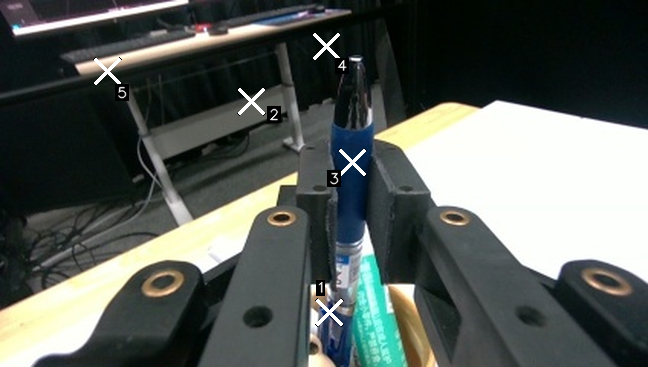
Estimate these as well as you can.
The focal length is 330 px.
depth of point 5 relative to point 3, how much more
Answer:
around 0.73 m
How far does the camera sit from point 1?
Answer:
around 0.14 m
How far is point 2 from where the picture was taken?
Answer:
around 1.70 m
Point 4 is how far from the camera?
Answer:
around 2.27 m
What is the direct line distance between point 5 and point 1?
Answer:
around 0.93 m
